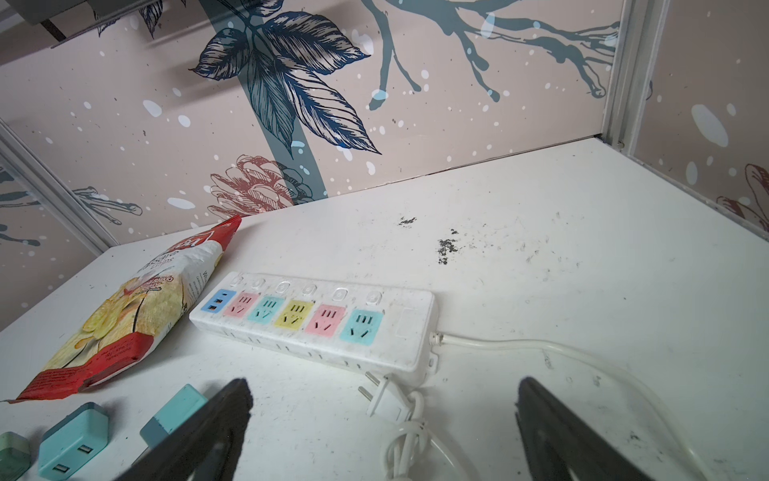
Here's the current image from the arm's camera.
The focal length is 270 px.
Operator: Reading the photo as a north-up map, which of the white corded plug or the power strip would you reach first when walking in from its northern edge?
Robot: the power strip
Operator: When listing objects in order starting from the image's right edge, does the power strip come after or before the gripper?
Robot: after
